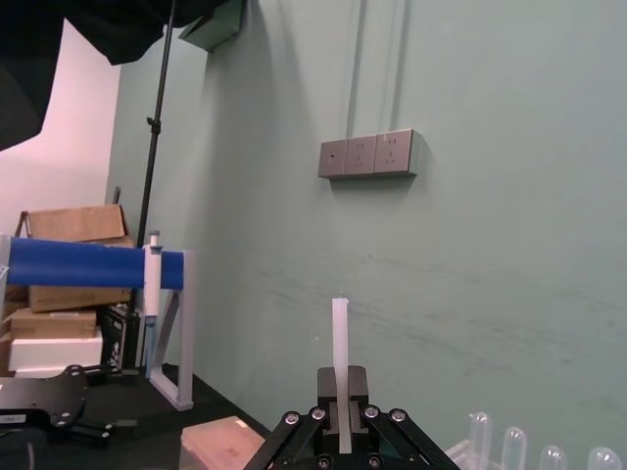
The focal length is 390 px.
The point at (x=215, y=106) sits 144.3 centimetres from the camera.
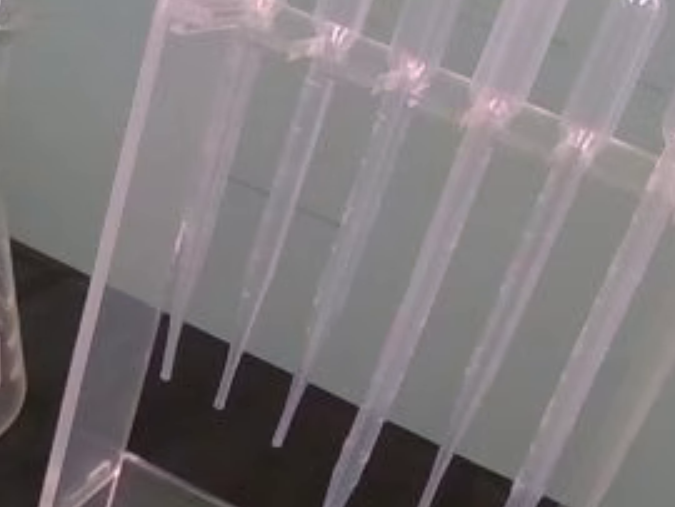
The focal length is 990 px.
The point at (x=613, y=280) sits 26.4 centimetres from the camera.
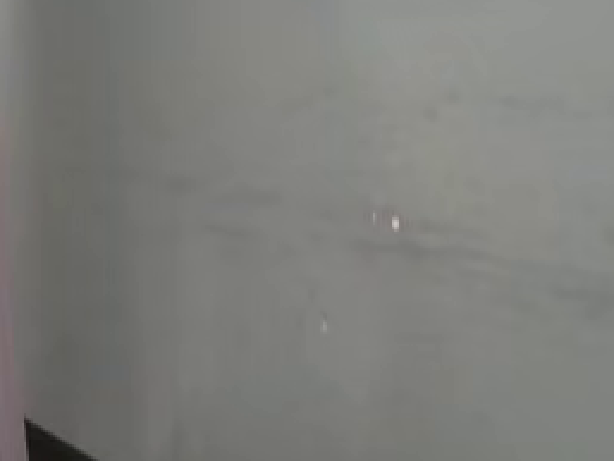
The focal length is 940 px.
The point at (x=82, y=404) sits 132.1 centimetres from the camera.
